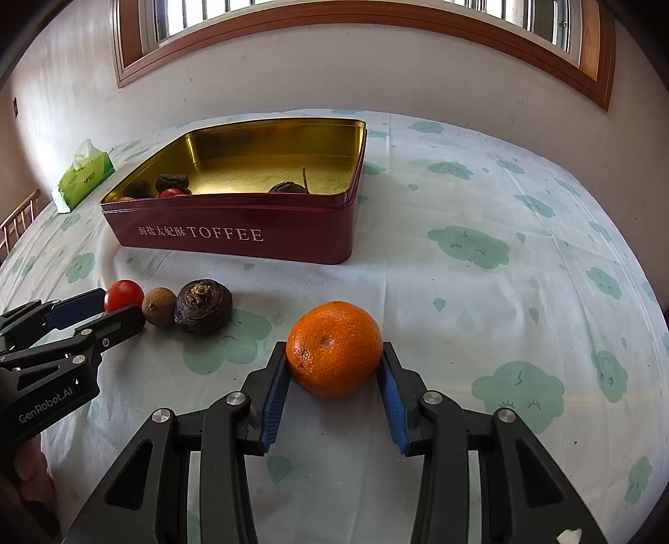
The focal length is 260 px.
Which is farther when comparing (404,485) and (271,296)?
(271,296)

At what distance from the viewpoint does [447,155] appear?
0.306 meters

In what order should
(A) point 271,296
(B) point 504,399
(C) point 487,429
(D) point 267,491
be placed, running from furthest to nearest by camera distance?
(A) point 271,296 → (B) point 504,399 → (D) point 267,491 → (C) point 487,429

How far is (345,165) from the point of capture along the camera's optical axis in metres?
0.266

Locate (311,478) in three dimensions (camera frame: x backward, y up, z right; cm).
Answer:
(-9.0, -8.6, -1.0)

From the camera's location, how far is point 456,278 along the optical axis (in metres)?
0.162

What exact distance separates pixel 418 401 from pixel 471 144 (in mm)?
440

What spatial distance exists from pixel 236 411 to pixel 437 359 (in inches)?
4.05

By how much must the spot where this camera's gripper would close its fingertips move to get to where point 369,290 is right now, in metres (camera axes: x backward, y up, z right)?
(-0.026, 0.033, 0.021)

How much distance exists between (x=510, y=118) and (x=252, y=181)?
62.6 cm

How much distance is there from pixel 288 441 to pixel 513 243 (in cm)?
22.8

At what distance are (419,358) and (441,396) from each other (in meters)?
0.053

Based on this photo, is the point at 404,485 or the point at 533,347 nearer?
the point at 404,485

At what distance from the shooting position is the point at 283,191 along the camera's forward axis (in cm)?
17.6

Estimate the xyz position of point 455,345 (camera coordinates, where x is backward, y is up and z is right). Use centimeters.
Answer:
(-13.0, -3.5, 6.9)

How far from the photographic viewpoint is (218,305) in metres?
0.132

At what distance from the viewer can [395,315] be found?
144 mm

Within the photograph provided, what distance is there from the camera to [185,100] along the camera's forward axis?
54.3 centimetres

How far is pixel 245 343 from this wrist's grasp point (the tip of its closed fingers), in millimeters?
50

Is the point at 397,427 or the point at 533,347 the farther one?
the point at 533,347

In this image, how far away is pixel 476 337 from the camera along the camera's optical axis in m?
0.133

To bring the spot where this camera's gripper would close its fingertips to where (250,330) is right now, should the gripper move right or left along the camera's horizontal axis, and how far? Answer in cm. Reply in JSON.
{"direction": "left", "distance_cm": 4.8}

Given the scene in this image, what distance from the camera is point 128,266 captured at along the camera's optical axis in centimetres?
17.2

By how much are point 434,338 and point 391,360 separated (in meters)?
0.047

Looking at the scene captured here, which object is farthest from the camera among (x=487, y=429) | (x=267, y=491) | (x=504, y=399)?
(x=504, y=399)

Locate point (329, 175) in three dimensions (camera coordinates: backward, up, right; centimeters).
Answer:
(-25.1, 11.3, -0.4)

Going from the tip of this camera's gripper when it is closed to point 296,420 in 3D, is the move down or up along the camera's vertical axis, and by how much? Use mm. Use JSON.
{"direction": "down", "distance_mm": 27}
